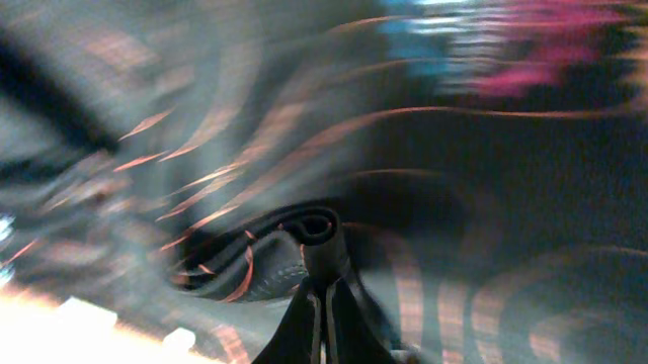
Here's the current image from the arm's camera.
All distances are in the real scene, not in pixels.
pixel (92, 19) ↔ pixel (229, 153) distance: 5.8 centimetres
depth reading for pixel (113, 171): 12.5 centimetres
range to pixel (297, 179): 10.4 centimetres
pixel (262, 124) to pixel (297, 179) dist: 2.0 centimetres
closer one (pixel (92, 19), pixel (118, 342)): pixel (92, 19)
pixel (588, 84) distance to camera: 7.0 centimetres
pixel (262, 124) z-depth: 10.3 centimetres
